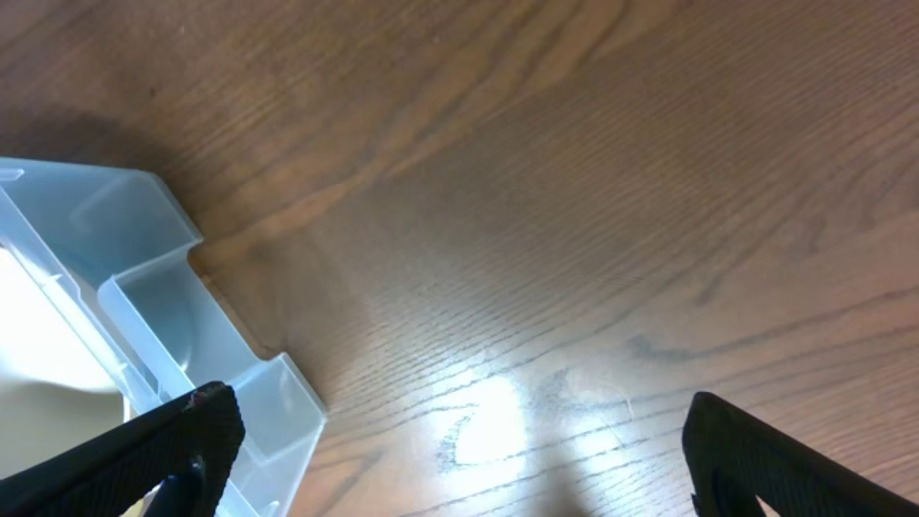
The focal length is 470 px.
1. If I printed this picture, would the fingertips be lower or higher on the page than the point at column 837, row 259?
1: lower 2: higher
1
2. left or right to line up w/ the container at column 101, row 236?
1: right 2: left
2
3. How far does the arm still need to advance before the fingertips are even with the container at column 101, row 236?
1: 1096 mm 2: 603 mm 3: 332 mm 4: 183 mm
4
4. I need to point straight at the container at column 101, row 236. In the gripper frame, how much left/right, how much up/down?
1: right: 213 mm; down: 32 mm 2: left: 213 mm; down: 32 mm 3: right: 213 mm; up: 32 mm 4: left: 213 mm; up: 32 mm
2
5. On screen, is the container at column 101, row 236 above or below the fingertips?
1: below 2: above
2
